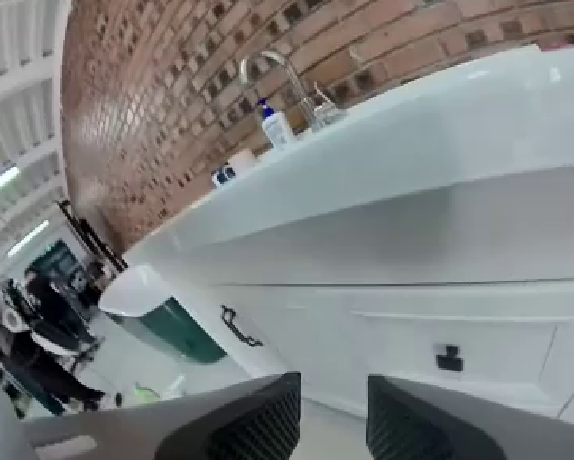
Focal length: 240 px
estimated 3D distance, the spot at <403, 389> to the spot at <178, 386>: 175.4 cm
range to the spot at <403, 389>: 7.4 cm
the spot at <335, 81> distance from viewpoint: 63.3 cm
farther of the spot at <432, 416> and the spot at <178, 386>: the spot at <178, 386>
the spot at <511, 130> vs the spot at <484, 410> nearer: the spot at <484, 410>
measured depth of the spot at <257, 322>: 48.8 cm
